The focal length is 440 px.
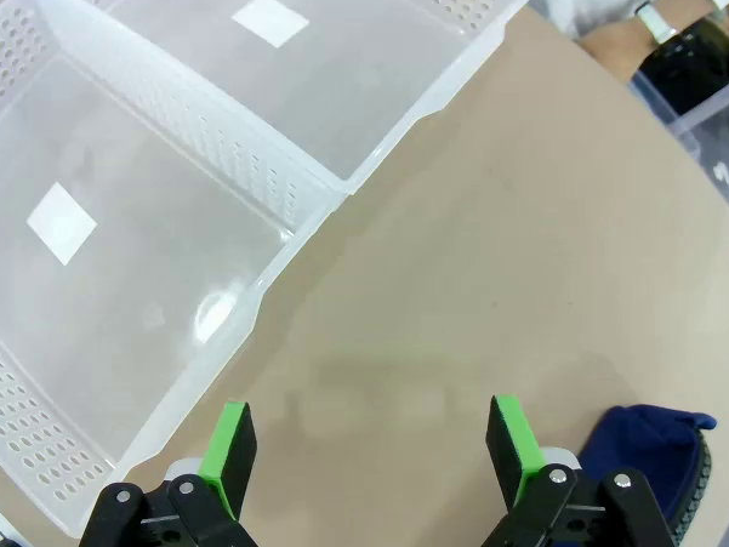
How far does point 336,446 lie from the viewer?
0.818ft

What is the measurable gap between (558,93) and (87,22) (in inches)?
13.76

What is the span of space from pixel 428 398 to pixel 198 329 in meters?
0.145

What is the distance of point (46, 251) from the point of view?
0.238 metres

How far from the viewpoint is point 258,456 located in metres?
0.241

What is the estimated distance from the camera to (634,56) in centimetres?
39.0

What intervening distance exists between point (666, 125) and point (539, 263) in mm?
1623

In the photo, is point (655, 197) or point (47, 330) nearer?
point (47, 330)

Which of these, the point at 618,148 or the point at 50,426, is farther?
the point at 618,148

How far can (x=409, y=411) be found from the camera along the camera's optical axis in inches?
10.21

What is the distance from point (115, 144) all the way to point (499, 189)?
26.5cm

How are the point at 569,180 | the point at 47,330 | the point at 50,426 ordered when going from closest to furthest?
the point at 50,426 < the point at 47,330 < the point at 569,180

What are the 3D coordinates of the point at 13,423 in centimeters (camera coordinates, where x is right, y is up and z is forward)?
(-19.4, -8.2, 17.8)

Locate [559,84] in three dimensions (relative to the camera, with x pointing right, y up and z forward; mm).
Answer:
(163, 159, 322)

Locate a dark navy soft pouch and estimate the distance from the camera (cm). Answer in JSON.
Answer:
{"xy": [639, 450], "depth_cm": 23.8}

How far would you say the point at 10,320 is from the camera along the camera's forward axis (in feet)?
0.742

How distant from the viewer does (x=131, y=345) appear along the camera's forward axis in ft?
0.784

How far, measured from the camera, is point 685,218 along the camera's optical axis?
0.324 metres
